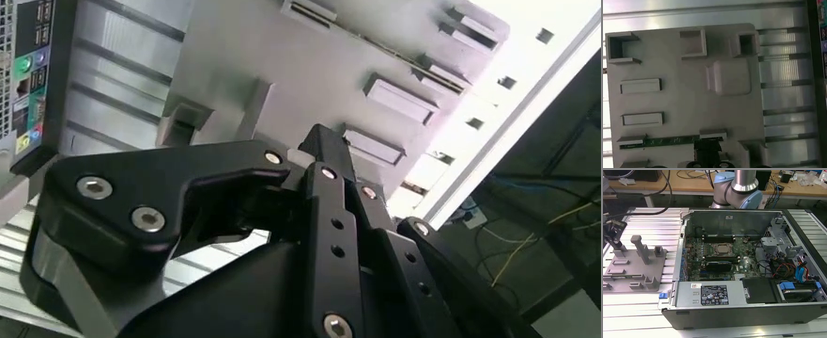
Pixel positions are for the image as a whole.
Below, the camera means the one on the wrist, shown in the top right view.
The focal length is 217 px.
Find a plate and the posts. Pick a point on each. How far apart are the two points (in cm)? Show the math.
Plate: at (683, 98), depth ~ 30.7 cm
Posts: at (694, 42), depth ~ 30.9 cm
Difference in the image plane ~ 8.0 cm
Depth difference = 30.9 - 30.7 = 0.2 cm
Straight-line distance = sqrt(difference in the image plane**2 + depth difference**2) = sqrt(8.0**2 + 0.2**2) = 8.0 cm
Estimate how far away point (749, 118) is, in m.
0.31
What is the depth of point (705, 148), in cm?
15.1
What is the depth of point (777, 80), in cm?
31.9
